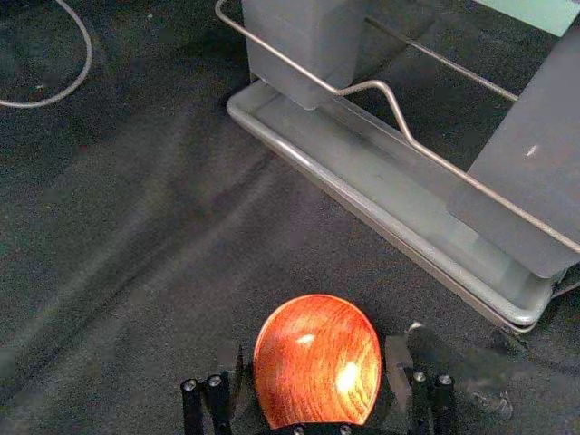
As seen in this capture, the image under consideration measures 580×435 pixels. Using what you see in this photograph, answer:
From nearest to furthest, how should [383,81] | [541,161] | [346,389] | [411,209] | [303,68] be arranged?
[541,161], [346,389], [303,68], [411,209], [383,81]

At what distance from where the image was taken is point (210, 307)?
200 mm

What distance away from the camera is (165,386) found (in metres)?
0.181

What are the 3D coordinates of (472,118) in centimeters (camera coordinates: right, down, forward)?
(14.6, -8.0, 28.3)

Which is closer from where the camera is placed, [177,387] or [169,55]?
[177,387]

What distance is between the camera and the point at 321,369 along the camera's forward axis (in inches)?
6.97

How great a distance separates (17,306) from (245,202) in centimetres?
14.3

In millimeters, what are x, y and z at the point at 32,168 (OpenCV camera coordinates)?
(-178, -35, 245)

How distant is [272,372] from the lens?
177mm

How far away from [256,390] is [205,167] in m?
0.147

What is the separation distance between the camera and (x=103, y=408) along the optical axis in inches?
6.93

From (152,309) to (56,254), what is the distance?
0.239 ft

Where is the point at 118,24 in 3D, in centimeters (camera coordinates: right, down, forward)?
(-15.8, -18.0, 32.6)

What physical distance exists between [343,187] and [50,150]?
20.8cm

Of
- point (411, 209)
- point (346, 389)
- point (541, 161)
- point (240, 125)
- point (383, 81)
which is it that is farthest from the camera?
point (383, 81)

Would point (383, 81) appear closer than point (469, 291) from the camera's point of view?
No

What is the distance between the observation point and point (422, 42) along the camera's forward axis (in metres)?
0.327

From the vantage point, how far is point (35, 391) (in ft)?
0.589

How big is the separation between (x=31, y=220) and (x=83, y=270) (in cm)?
5.4

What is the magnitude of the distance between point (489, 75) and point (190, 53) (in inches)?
10.16

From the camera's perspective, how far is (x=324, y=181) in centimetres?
23.1

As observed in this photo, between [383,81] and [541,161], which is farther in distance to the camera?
[383,81]

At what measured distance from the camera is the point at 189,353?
189 millimetres
